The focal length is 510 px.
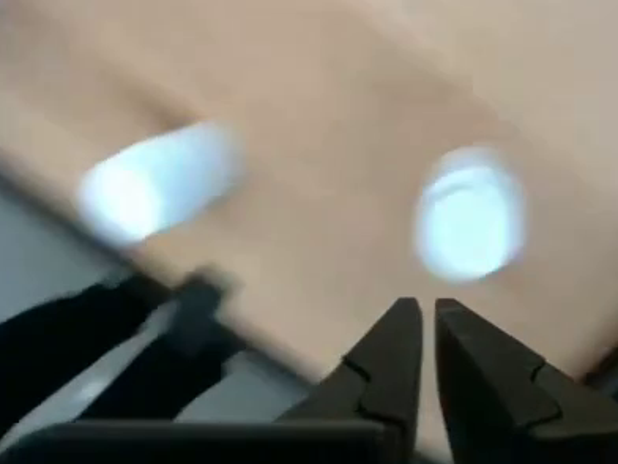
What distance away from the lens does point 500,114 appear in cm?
23.1

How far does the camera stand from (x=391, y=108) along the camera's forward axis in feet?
0.799

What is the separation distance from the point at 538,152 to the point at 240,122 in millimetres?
150

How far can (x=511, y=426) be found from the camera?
0.058m

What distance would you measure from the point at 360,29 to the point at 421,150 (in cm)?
6.4

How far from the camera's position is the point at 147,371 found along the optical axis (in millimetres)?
337

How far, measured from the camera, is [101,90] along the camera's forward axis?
0.282 m

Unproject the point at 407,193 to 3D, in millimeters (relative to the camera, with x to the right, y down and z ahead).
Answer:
(51, -20, 256)

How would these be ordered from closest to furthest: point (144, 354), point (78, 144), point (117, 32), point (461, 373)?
point (461, 373) < point (117, 32) < point (78, 144) < point (144, 354)

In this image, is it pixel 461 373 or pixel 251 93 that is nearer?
pixel 461 373

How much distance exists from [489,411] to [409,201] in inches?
7.78

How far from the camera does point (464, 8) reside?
21.9cm

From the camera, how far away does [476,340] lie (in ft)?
0.262

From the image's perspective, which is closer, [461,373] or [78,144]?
[461,373]

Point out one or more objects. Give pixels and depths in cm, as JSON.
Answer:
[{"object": "blurred bottle", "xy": [467, 217], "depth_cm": 25.1}]

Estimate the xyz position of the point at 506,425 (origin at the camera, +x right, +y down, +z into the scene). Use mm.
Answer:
(24, 24, 60)

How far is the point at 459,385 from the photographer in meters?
0.081
